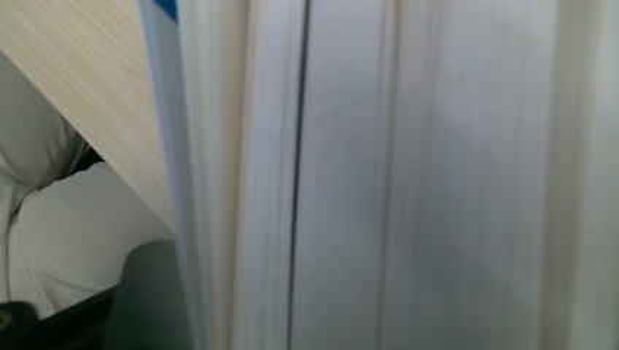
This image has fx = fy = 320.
Q1. please estimate depth for the spot at pixel <56, 114>
A1. 42.0 cm.

Q2. Distance from the spot at pixel <50, 16> to the spot at pixel <56, 114>?
A2. 16.0 cm.

Q3. Please report how much more distance separates the camera from the spot at pixel <41, 212> than from the spot at pixel <108, 149>.
A3. 7.7 cm.

Q4. How far away does the spot at pixel <118, 54> sit from the point where this was shot?
A4. 29.8 cm.

Q5. Find the distance between the spot at pixel <108, 149> and the spot at pixel <24, 288>.
A5. 20.2 cm.

